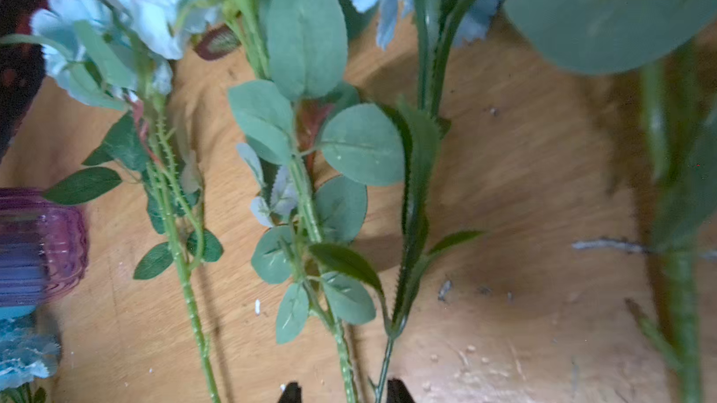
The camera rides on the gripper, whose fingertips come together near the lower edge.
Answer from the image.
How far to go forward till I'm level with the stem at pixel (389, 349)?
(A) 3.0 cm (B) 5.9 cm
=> A
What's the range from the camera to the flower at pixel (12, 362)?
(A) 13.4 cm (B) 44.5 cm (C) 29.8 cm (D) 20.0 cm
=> C
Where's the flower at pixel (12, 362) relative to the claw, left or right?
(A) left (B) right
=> A
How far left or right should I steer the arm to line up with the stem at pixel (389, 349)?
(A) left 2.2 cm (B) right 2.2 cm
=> B
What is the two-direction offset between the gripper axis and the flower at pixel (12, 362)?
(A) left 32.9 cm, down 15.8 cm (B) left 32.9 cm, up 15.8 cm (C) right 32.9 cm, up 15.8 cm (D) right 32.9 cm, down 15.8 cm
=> A
